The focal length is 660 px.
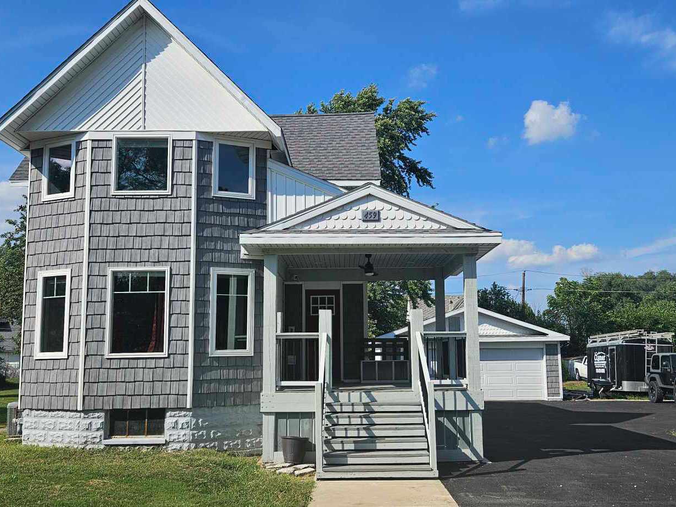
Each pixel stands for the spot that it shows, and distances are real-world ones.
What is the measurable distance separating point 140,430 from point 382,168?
19.9 m

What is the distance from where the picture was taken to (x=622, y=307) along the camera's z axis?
172 feet

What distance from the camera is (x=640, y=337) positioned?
26485 mm

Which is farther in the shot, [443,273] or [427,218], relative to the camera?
[443,273]

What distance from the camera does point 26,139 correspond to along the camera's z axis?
12085mm

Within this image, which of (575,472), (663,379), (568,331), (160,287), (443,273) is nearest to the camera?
(575,472)

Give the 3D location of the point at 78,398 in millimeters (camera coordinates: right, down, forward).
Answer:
(-4464, 2484, 11146)

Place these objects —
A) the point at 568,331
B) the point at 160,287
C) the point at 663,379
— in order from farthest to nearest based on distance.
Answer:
the point at 568,331
the point at 663,379
the point at 160,287

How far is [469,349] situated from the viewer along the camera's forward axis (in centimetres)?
1096

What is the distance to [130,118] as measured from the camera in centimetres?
1178

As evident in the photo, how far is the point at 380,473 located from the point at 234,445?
3.41m

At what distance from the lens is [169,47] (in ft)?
39.2

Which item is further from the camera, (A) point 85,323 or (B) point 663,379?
(B) point 663,379

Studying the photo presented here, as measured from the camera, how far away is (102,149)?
38.4 ft

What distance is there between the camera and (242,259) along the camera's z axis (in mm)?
11987

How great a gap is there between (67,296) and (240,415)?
371 centimetres

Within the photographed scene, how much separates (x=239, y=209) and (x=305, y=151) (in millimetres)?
4262

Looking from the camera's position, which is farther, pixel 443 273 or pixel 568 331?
pixel 568 331

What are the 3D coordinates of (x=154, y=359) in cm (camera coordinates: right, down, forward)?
(-318, 183, 1127)

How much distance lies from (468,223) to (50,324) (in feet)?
24.8

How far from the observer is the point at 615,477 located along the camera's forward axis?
9370 mm

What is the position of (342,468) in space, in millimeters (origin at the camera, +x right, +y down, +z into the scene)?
(64, 3020, 9224)

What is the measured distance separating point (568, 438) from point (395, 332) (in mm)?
8222
